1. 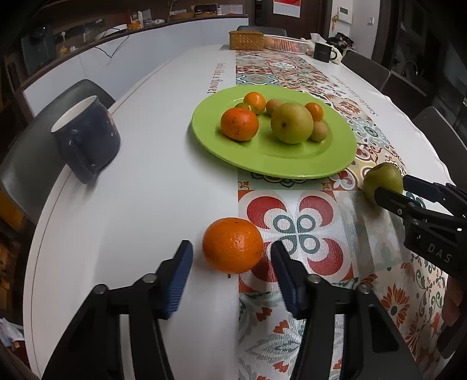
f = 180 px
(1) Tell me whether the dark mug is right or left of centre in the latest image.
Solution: left
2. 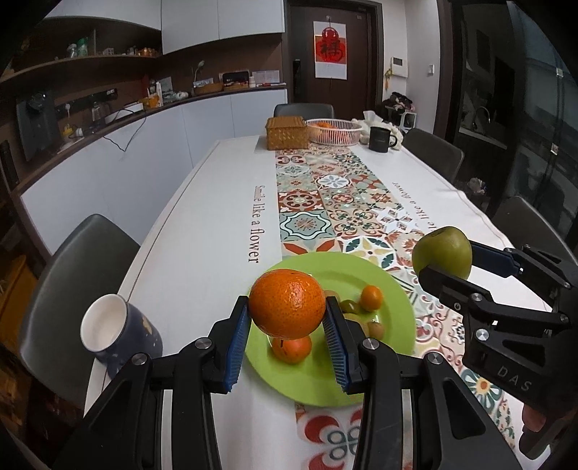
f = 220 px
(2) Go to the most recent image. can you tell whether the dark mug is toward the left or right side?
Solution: right
